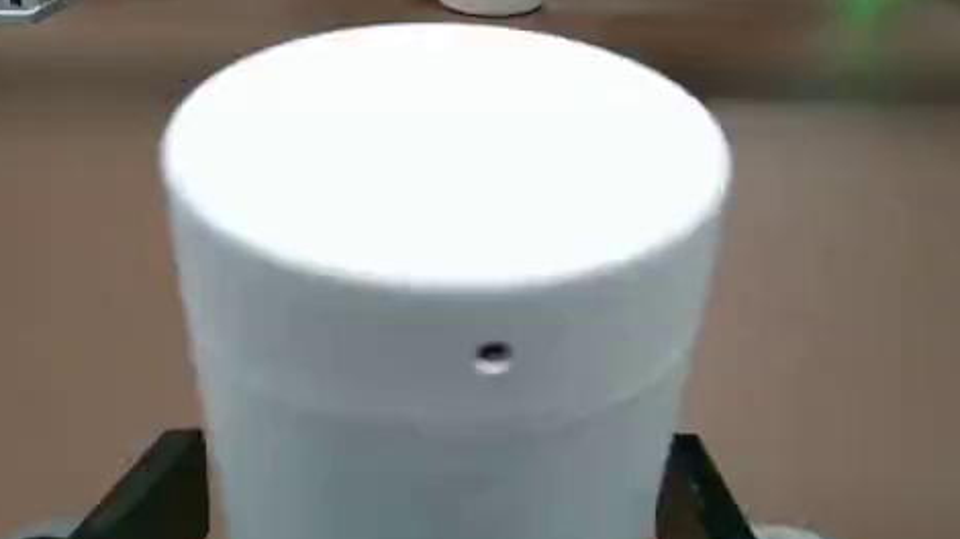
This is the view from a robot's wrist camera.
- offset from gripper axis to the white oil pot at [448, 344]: right 0.3 inches, up 1.8 inches
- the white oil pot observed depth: 2.9 inches
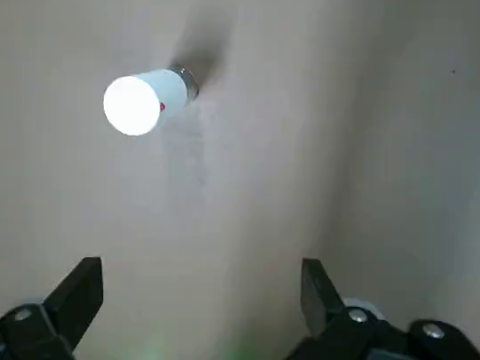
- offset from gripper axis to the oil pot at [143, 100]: left 2.9 inches, up 3.1 inches
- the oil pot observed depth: 13.6 inches
